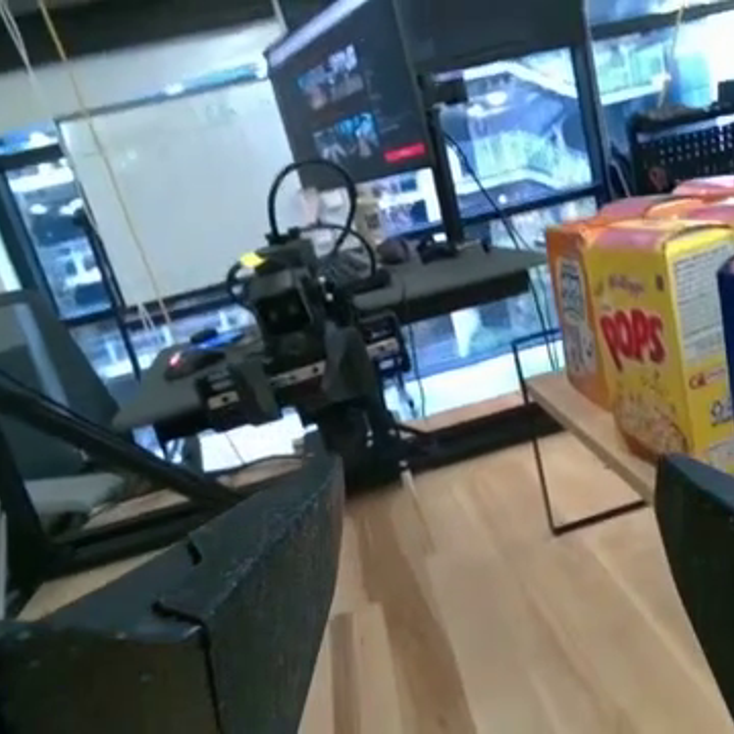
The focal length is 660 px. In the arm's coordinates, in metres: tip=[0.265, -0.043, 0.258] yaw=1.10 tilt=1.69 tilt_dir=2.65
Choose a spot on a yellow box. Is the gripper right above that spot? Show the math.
Yellow box: at (657, 261)
Where the gripper would land: below the image
Gap right in the image ~ 0.086 m
Gap up in the image ~ 0.201 m
Image right, in the arm's axes = (cos(yaw), sin(yaw)) = (cos(1.10), sin(1.10)) = (0.454, 0.891)
Image up, in the arm's axes = (-sin(yaw), cos(yaw)) = (-0.891, 0.454)
Move = gap right * image right + gap up * image up = 0.086 * (0.454, 0.891) + 0.201 * (-0.891, 0.454) = (-0.140, 0.168) m
Target = tip + move = (0.265, -0.043) + (-0.140, 0.168) = (0.125, 0.125) m
Distance to move = sqrt((-0.140)**2 + 0.168**2) = 0.219 m
Lined up (within 0.02 m)? 0.219 >= 0.02, so no
